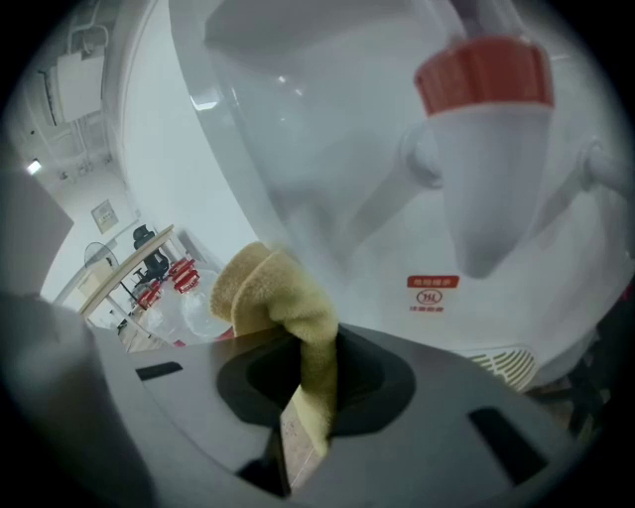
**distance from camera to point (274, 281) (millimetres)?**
83 mm

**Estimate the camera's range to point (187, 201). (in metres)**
0.640 m

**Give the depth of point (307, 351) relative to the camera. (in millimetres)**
83 mm

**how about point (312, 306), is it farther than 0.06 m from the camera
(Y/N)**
Y

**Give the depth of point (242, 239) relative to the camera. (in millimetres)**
601 mm

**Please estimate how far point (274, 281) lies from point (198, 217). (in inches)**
34.5 in

